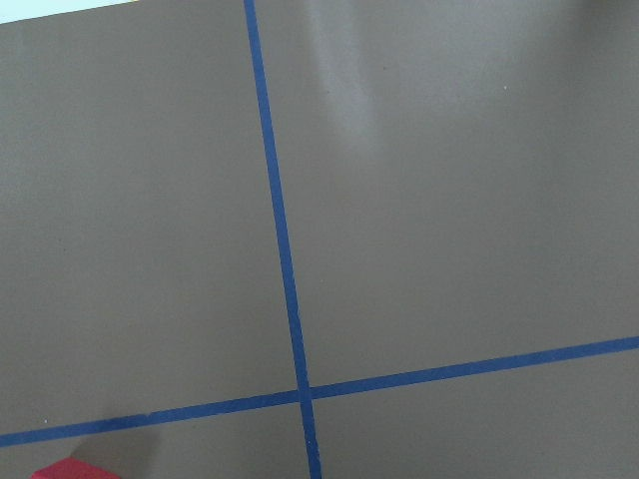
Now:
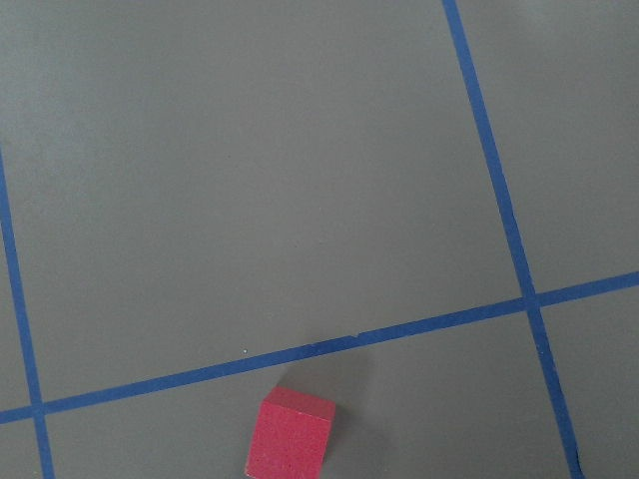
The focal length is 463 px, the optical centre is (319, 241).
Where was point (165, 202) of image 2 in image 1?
out of view
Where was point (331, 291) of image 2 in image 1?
[132, 371]
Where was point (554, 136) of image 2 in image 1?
[339, 249]
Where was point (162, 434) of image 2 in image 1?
out of view
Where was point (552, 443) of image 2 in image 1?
out of view
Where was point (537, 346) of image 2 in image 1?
[306, 436]
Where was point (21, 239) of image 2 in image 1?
out of view
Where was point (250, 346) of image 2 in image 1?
[51, 417]
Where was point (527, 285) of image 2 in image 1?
[303, 379]
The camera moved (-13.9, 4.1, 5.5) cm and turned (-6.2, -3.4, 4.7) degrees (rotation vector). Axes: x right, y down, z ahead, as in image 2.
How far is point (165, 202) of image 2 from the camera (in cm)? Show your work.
Same point in image 1: out of view, so can't triangulate
Depth by eye ≈ 38.3 cm
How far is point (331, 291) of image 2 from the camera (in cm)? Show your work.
Same point in image 1: (132, 371)
Lens distortion: small
Without the rotation = (132, 371) rotated by (6.2, 3.4, -4.7) degrees = (176, 329)
Parallax in x = 176 − 331 = -155 px
Pixels from centre = 176 − 319 = -143 px
Depth = (focal length × move right − pixels from centre × move ahead) ÷ parallax = (463 × (-13.9) − (-143) × 5.5) ÷ (-155) = (-6435.7 − (-786.5)) ÷ (-155) = -5649.2 ÷ (-155) = 36.4 cm
